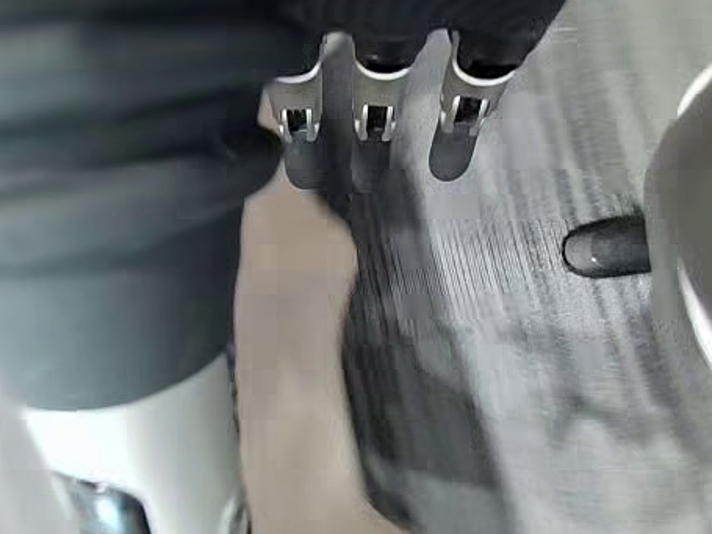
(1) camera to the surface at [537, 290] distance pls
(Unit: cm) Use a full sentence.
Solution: Measured from the camera, the surface at [537, 290] is 66.2 centimetres away.
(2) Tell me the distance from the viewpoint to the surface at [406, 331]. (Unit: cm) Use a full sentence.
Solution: The z-distance from the camera to the surface at [406, 331] is 69.4 centimetres.
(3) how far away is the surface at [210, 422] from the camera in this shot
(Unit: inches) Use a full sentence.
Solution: The surface at [210, 422] sits 4.0 inches from the camera.
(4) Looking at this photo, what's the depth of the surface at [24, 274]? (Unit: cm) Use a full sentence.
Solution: The z-distance from the camera to the surface at [24, 274] is 6.3 centimetres.
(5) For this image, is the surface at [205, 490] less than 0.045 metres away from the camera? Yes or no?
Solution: no
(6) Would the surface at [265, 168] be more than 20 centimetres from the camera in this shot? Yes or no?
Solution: no
